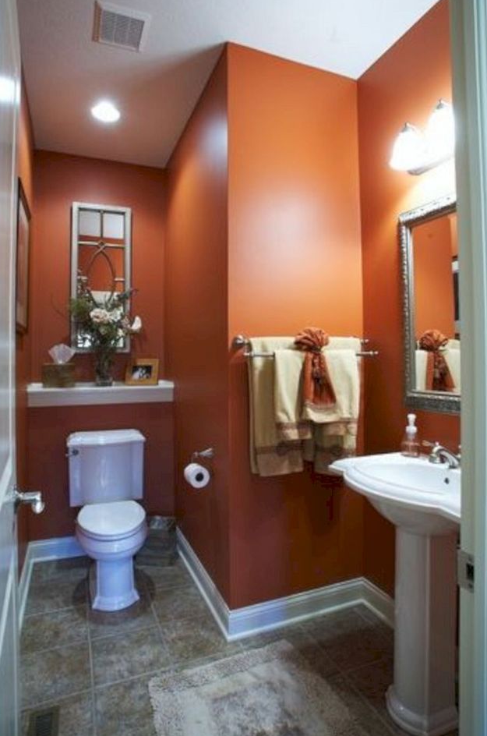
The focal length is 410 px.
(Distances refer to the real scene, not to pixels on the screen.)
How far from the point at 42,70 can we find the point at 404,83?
1742 mm

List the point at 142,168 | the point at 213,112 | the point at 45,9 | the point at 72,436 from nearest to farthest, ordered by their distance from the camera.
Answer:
the point at 45,9 < the point at 213,112 < the point at 72,436 < the point at 142,168

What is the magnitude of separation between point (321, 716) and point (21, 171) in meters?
2.67

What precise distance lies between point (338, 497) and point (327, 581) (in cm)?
42

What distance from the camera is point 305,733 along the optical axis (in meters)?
1.40

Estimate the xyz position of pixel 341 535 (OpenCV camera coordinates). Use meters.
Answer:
(0.50, 0.84, 2.09)

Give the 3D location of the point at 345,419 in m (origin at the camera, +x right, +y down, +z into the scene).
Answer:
(0.45, 0.22, 1.79)

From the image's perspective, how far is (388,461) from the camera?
167cm

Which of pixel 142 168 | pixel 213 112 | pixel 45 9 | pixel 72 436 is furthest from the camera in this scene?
pixel 142 168

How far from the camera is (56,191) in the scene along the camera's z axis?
2789 mm

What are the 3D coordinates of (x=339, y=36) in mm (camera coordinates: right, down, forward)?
(427, -1478, 1774)

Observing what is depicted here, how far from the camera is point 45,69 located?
200 centimetres

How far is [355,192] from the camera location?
2077 millimetres

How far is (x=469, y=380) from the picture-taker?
1.99 feet

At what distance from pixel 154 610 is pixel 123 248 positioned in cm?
230

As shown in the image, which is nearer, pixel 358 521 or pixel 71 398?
pixel 358 521

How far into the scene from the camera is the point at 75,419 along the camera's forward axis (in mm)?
2728

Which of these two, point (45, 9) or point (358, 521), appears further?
point (358, 521)

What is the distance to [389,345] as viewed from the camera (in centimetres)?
191

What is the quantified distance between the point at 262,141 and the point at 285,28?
1.49ft

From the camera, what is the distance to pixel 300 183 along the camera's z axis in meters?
1.94

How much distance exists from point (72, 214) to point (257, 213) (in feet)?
5.34

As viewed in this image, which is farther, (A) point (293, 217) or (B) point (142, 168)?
(B) point (142, 168)
